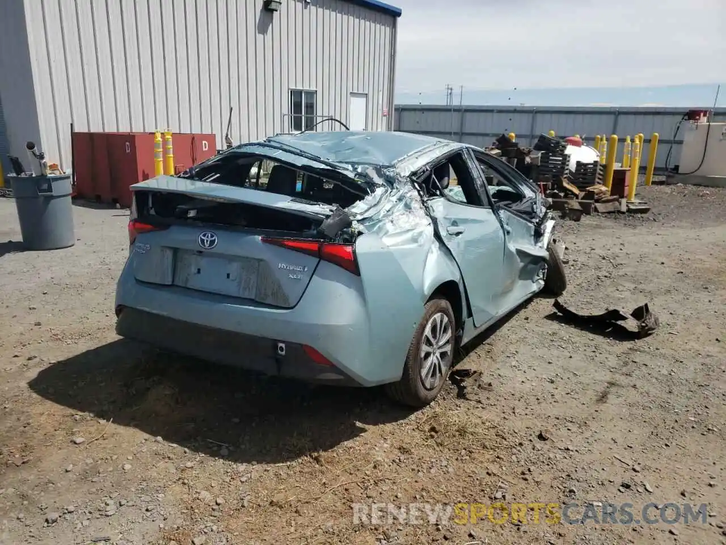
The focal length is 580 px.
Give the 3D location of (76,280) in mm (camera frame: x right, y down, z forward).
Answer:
(-2944, 79, 5961)

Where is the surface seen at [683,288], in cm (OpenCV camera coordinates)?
(361, 18, 653)

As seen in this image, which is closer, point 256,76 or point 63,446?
point 63,446

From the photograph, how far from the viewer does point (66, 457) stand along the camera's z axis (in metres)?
2.96

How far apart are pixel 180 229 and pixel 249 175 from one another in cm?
106

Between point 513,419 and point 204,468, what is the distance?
72.4 inches

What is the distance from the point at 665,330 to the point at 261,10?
1303 centimetres

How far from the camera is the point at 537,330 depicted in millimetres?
5109

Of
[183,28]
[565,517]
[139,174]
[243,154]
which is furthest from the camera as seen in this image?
[183,28]

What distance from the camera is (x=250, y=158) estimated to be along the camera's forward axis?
13.0 feet

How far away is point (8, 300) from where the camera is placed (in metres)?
5.26

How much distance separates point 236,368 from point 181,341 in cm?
34

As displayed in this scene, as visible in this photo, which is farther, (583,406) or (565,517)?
(583,406)

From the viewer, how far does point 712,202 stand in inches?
551

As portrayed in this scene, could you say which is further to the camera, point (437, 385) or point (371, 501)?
point (437, 385)

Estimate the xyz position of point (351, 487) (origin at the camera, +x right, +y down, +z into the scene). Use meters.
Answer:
(-0.05, 1.06, 2.84)

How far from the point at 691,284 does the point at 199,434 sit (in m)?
5.90

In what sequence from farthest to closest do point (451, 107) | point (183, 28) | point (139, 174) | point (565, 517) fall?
point (451, 107)
point (183, 28)
point (139, 174)
point (565, 517)

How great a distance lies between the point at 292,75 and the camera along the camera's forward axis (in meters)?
15.9

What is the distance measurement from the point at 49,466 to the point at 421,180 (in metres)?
2.62

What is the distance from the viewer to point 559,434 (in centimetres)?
342

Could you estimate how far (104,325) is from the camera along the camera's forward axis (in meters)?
4.70

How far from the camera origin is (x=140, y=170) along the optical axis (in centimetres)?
1023
